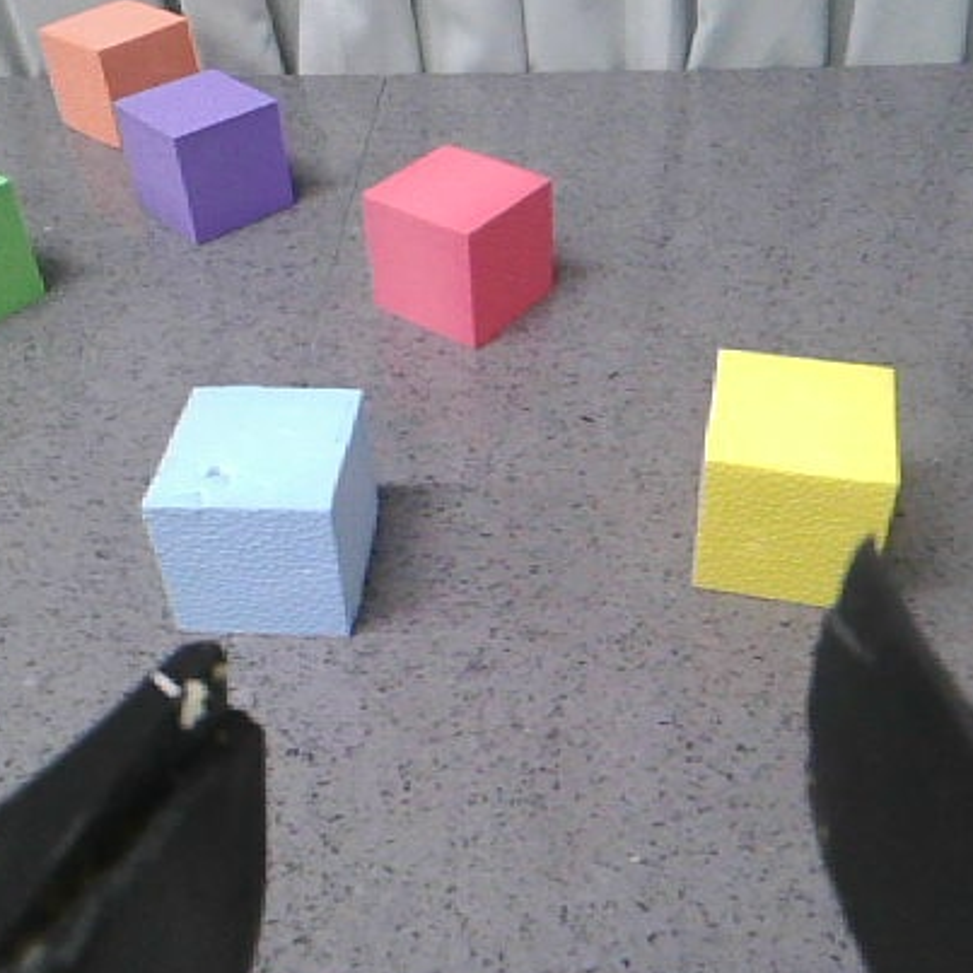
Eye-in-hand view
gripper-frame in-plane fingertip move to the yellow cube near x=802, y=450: Right: 9.1 cm; down: 7.9 cm.
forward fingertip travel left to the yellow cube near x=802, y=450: 25.1 cm.
